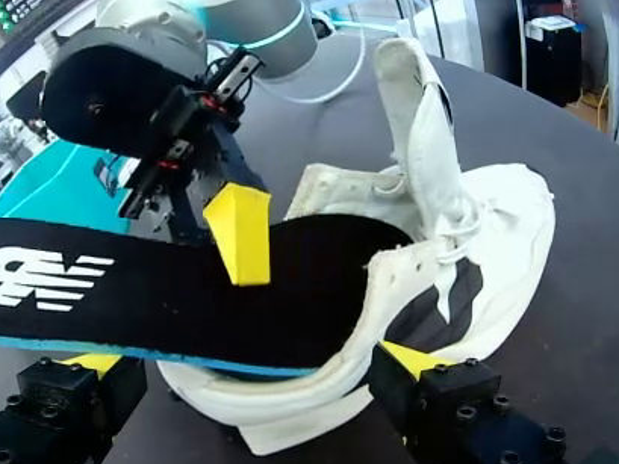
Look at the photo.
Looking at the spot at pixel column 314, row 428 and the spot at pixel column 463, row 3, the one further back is the spot at pixel column 463, row 3.
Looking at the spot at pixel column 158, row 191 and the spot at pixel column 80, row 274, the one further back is the spot at pixel column 158, row 191.
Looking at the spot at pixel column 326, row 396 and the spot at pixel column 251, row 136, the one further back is the spot at pixel column 251, row 136.
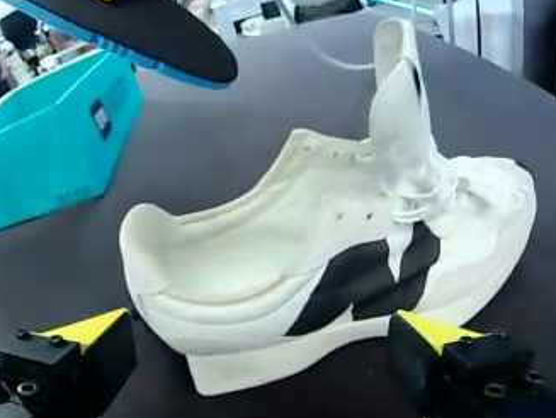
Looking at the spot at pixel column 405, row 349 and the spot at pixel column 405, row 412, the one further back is the spot at pixel column 405, row 412.
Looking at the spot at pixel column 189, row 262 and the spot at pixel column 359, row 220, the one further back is the spot at pixel column 189, row 262.
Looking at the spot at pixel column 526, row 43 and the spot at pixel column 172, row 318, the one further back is the spot at pixel column 526, row 43.
